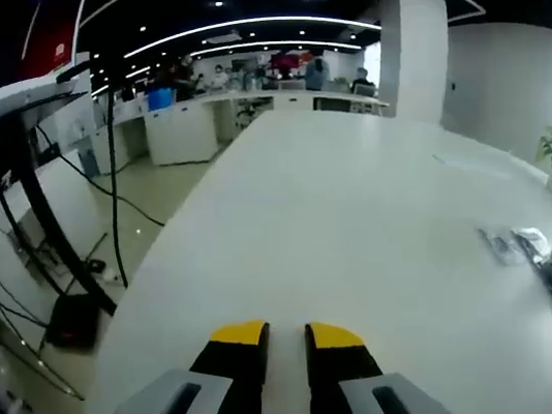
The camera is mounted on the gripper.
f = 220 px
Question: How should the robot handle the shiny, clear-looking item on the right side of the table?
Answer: Grip it gently and lift slowly.

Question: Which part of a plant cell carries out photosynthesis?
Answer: The chloroplast

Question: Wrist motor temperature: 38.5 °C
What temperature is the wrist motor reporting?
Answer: 38.5 °C

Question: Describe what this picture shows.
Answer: A wide-angle view from a gripper with yellow-tipped black fingers looks along a white table in an office, with desks and people in the background and cables hanging at the left.

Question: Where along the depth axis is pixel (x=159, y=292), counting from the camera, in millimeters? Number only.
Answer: 142

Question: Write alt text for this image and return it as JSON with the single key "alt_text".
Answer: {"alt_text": "Gripper's view along a white tabletop in an open office, with people and desks in the background"}

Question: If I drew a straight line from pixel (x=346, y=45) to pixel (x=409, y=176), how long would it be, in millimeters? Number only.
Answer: 5697

